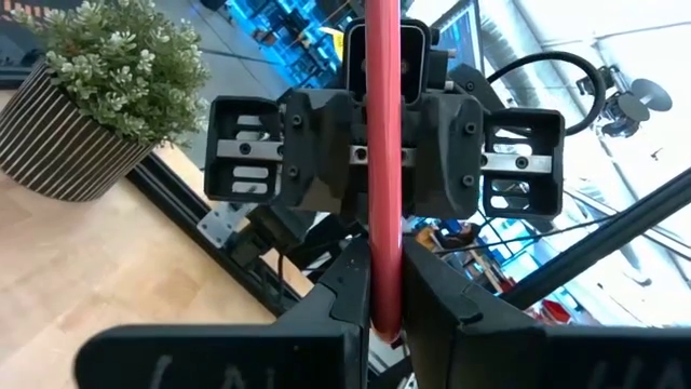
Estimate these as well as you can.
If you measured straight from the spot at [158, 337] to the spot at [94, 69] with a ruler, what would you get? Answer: Around 37 centimeters.
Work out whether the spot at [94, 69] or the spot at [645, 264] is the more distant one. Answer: The spot at [645, 264], it's more distant.
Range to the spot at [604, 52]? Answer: About 324 centimeters.
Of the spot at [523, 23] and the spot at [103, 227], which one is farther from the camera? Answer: The spot at [523, 23] is the farther one.
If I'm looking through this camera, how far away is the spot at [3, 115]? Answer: It's roughly 35 centimeters from the lens.
